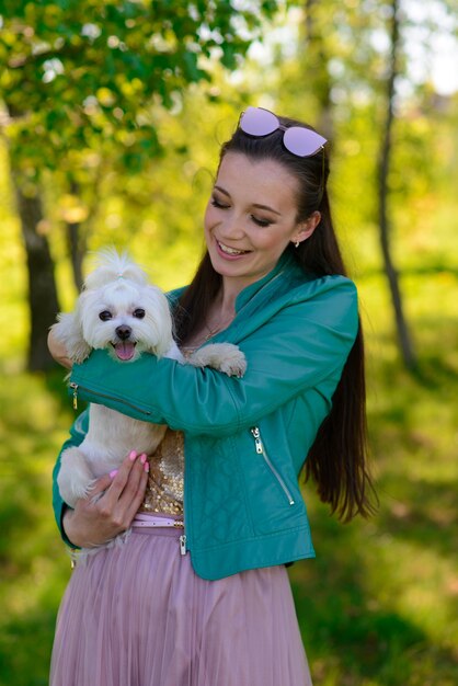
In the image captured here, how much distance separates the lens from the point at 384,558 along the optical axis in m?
6.06

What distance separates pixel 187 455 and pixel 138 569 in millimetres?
363

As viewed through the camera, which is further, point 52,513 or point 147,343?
point 52,513

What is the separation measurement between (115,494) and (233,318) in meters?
0.63

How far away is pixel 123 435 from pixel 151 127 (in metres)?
2.49

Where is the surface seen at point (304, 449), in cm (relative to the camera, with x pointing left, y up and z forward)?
(-22, -31, 247)

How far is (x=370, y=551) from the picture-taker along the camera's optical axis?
616 cm

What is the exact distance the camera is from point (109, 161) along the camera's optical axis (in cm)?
801

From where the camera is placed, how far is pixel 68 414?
904cm

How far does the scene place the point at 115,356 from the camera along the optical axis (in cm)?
229

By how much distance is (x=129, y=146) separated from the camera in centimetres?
551

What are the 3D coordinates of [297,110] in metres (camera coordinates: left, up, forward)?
(-0.87, 2.97, 10.79)

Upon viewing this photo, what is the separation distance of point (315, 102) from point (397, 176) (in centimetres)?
174

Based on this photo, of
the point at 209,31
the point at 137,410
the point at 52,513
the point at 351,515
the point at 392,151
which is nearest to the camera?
the point at 137,410

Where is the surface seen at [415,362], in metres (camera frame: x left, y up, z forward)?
(-2.35, -0.24, 10.65)

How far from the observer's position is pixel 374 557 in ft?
19.9

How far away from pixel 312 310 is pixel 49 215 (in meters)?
8.37

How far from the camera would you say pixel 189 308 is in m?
2.80

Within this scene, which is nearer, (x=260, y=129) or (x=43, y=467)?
(x=260, y=129)

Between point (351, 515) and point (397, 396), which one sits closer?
point (351, 515)

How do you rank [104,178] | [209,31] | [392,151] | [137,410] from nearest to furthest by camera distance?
[137,410] < [209,31] < [104,178] < [392,151]

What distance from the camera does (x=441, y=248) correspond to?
60.1ft

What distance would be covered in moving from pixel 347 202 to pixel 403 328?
2145 mm
